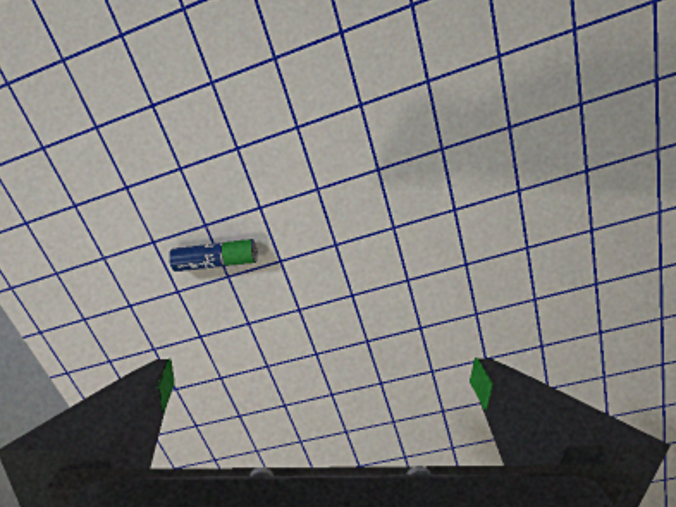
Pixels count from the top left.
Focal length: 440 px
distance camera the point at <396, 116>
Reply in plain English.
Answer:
Approximately 24.0 centimetres.
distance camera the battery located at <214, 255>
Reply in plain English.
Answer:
Approximately 25.2 centimetres.
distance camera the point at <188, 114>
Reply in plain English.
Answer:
Approximately 23.7 centimetres.
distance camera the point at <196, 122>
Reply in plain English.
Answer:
Approximately 23.9 centimetres.
